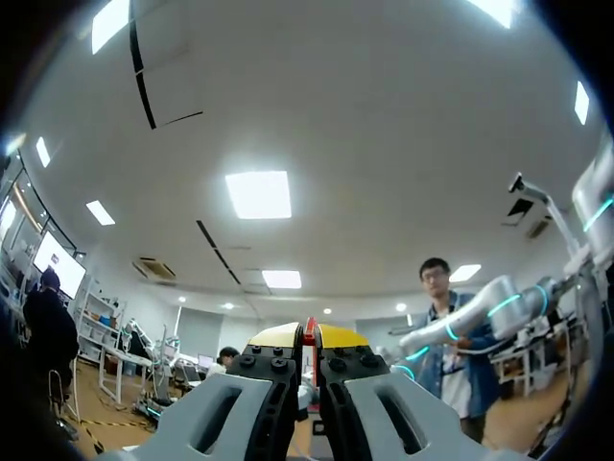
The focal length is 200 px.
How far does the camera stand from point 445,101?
104.4 cm

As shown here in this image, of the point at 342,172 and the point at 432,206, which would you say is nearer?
the point at 342,172

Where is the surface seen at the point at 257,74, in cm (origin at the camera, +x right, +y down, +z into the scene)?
(-36.7, -111.1, 101.8)

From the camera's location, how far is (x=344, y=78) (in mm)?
1049

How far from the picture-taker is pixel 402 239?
2.491 metres

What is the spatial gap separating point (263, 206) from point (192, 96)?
50.29 inches

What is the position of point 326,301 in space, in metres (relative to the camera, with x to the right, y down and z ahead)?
(0.298, 1.252, 3.867)

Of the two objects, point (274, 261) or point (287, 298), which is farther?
point (287, 298)

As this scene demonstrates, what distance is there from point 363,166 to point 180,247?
2744mm

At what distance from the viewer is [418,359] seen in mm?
584

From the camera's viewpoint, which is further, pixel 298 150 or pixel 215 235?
pixel 215 235

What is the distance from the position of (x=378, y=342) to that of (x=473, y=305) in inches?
191.32

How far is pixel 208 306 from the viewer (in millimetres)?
4703

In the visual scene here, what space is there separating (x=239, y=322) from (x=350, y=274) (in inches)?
139.69

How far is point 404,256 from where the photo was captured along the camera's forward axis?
9.299ft

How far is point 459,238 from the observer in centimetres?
246.0

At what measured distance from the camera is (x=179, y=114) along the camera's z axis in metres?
1.174

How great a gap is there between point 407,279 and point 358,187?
2474 mm

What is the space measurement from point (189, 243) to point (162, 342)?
1.552 metres

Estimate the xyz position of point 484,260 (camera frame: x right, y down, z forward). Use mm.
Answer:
(3618, 485, 3076)

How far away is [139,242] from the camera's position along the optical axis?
2542mm

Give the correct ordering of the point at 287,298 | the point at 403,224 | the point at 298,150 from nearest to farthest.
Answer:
the point at 298,150, the point at 403,224, the point at 287,298

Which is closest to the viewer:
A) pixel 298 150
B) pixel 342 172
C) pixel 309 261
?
pixel 298 150
